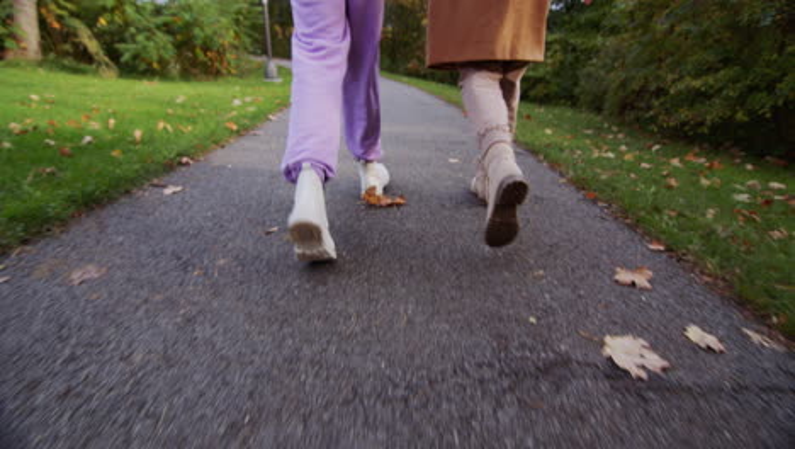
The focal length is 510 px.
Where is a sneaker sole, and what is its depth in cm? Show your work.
Location: (505, 211)
Opposite edges: (495, 245), (517, 177)
Size in pixels = √((517 - 495)² + (245 - 177)²) = 71 px
True size ≈ 17.4 cm
Distance = focal length × true size / size in pixels = 510 × 17.4 / 71 = 125.0 cm
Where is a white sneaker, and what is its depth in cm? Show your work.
Location: (310, 220)
Opposite edges: (304, 164), (315, 261)
Size in pixels = √((315 - 304)² + (261 - 164)²) = 98 px
True size ≈ 23.2 cm
Distance = focal length × true size / size in pixels = 510 × 23.2 / 98 = 120.7 cm
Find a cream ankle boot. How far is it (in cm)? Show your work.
Location: (500, 193)
Opposite edges: (498, 143), (501, 245)
Size in pixels = √((501 - 498)² + (245 - 143)²) = 102 px
True size ≈ 25.1 cm
Distance = focal length × true size / size in pixels = 510 × 25.1 / 102 = 125.5 cm
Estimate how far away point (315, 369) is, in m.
0.93
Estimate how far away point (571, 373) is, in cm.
95.1
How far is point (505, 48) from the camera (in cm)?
136.6
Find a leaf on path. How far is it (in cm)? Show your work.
Location: (632, 356)
Opposite edges: (605, 342), (670, 366)
Size in pixels = √((670 - 605)² + (366 - 342)²) = 69 px
True size ≈ 13.7 cm
Distance = focal length × true size / size in pixels = 510 × 13.7 / 69 = 101.3 cm
